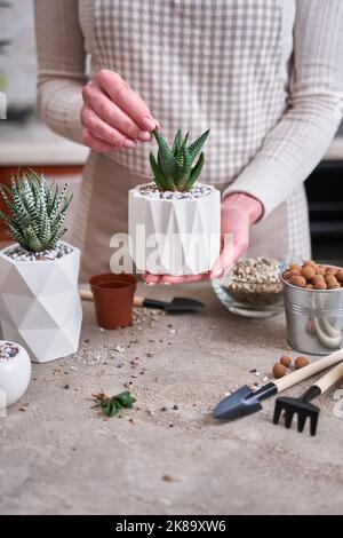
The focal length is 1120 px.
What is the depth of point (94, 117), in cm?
151.5
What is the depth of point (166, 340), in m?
1.53
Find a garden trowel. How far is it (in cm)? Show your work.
Pixel: (157, 303)
Opposite edges: (80, 295), (201, 307)
Apparent size = √((201 − 80)² + (307 − 295)²) = 122 px
Actual size ≈ 17.6 cm
Depth = focal length × actual size ÷ apparent size = 1120 × 17.6 ÷ 122 = 161.6 cm
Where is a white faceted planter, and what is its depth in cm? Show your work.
Pixel: (174, 232)
Opposite edges: (129, 232), (220, 234)
Apparent size = √((220 − 129)² + (234 − 232)²) = 91 px
Actual size ≈ 11.6 cm
Depth = focal length × actual size ÷ apparent size = 1120 × 11.6 ÷ 91 = 142.8 cm
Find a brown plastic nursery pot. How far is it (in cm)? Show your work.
Pixel: (113, 299)
Opposite edges: (111, 273), (114, 327)
Apparent size = √((114 − 111)² + (327 − 273)²) = 54 px
Actual size ≈ 7.7 cm
Depth = focal length × actual size ÷ apparent size = 1120 × 7.7 ÷ 54 = 159.7 cm
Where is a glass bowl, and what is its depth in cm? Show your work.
Pixel: (252, 290)
Opposite edges: (216, 293), (281, 286)
Apparent size = √((281 − 216)² + (293 − 286)²) = 65 px
Actual size ≈ 9.3 cm
Depth = focal length × actual size ÷ apparent size = 1120 × 9.3 ÷ 65 = 160.2 cm
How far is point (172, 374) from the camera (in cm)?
144.0
